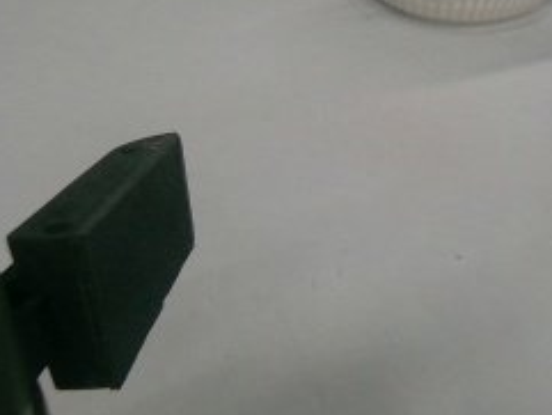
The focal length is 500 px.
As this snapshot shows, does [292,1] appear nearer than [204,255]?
No

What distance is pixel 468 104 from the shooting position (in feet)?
0.746

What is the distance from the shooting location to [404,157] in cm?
20.3

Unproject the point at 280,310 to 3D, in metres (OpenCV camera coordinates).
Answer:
(0.002, 0.032, 0.156)

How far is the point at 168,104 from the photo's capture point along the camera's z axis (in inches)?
9.19

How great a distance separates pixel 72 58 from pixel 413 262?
199 millimetres

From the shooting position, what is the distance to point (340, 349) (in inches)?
5.73

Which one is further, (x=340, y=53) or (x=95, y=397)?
(x=340, y=53)

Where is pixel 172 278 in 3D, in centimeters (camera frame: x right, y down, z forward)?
(-1.9, 1.4, 10.0)

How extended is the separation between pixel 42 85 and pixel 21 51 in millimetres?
37

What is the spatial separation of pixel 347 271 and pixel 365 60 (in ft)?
0.450

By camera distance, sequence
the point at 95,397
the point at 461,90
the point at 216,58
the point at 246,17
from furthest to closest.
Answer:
the point at 246,17, the point at 216,58, the point at 461,90, the point at 95,397

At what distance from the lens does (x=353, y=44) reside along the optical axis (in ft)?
0.880

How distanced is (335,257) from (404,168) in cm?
5.4

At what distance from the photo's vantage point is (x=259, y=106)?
230mm

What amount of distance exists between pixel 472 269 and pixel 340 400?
0.210ft

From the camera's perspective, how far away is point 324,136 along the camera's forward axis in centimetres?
21.4

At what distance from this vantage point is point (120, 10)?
30.0 cm

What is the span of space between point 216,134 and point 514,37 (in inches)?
7.31

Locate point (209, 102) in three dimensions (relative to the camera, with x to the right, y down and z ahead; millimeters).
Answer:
(-29, -48, 234)

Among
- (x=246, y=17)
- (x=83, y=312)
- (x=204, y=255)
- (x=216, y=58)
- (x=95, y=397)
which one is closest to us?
(x=83, y=312)

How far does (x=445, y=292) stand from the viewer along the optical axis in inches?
6.16

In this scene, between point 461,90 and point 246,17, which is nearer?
point 461,90
